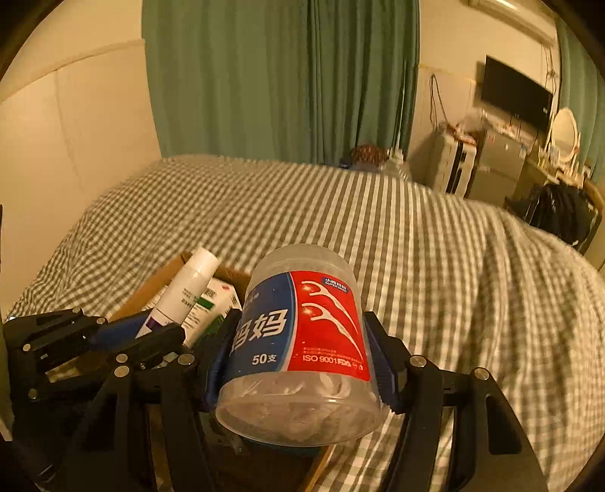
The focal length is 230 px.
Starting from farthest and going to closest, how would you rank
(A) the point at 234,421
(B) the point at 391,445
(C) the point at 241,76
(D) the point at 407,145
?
(D) the point at 407,145
(C) the point at 241,76
(B) the point at 391,445
(A) the point at 234,421

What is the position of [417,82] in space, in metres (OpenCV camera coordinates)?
(0.927, -1.381, 1.325)

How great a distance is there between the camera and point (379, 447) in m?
0.16

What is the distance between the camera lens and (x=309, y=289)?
97mm

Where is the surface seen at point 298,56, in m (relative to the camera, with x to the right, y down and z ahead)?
(-0.029, -1.544, 1.334)

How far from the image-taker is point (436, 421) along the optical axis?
0.05m

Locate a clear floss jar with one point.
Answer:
[303, 333]

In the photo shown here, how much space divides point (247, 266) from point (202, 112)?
86.7 centimetres

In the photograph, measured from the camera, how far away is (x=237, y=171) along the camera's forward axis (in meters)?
0.55

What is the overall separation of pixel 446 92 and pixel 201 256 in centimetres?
209.7

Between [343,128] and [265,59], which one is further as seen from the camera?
[343,128]

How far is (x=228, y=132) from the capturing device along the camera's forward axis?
101.0cm

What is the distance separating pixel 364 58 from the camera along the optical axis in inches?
55.44

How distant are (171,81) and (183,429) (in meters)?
0.99

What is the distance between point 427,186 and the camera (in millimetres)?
1639

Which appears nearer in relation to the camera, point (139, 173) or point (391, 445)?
point (391, 445)

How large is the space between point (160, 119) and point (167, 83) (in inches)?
5.94

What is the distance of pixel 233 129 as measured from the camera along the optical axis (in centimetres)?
102.8
